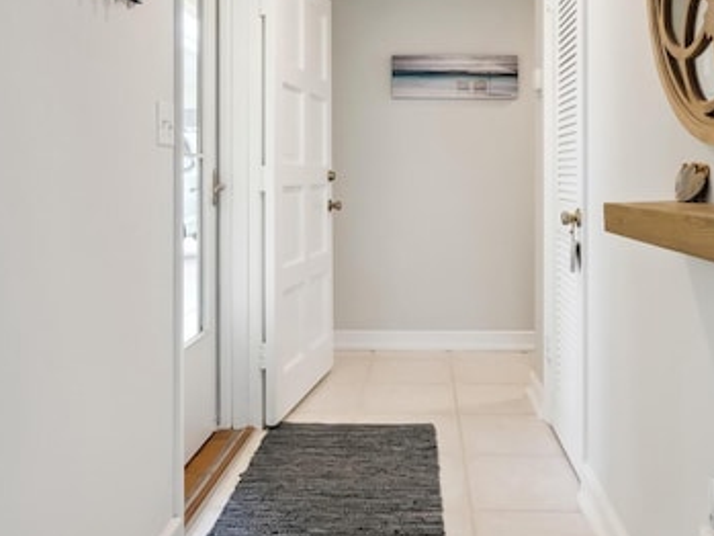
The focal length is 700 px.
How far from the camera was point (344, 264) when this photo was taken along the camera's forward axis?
453cm

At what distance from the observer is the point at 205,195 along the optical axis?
2967mm

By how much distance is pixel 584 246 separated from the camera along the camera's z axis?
2.31 meters

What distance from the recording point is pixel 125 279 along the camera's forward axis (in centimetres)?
175

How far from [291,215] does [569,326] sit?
1.35 m

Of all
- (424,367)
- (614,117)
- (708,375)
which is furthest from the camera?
(424,367)

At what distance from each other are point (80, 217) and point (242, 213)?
1.52m

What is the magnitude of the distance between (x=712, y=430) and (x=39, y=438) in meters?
1.25

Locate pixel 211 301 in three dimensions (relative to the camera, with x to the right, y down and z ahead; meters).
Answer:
(-0.61, 0.13, 3.06)

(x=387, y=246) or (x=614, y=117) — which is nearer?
(x=614, y=117)

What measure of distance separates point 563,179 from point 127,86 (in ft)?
5.61

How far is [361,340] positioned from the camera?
4.54 m

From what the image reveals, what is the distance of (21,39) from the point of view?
1269 mm

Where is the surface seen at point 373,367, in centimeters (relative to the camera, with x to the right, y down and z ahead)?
(10, 56, 411)

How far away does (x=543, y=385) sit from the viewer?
10.5 feet

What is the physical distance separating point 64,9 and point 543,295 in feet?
7.86

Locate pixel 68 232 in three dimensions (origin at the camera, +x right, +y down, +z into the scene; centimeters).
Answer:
(-58, -8, 146)

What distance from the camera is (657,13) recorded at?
4.87ft

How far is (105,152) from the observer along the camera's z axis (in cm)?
161

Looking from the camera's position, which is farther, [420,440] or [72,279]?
[420,440]

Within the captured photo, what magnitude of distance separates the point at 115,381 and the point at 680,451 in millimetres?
1268

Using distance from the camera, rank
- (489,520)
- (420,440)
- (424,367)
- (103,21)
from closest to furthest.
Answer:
(103,21) < (489,520) < (420,440) < (424,367)

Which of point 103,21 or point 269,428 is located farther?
point 269,428
